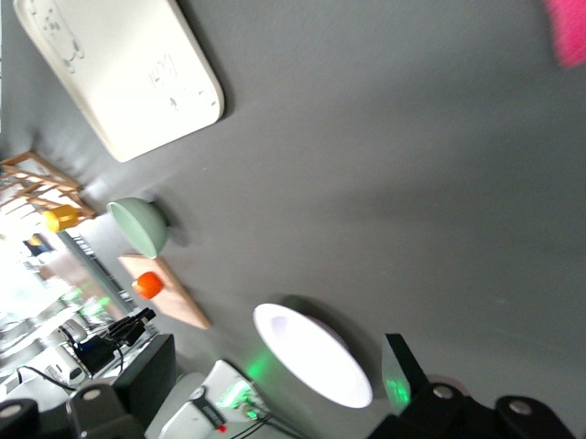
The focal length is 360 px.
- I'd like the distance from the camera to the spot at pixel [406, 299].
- The spot at pixel [406, 299] sits about 37.4cm away.
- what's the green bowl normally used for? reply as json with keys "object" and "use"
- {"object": "green bowl", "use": "holding or serving food"}
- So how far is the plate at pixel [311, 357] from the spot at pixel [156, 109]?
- About 45.1cm.
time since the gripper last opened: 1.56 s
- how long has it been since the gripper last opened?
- it's been 1.56 s since the gripper last opened.
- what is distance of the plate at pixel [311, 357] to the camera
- The camera is 59.4cm from the plate at pixel [311, 357].
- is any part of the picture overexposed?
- yes, the area at the far left is very bright and washed out.
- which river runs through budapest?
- the danube
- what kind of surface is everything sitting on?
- a plain grey tabletop
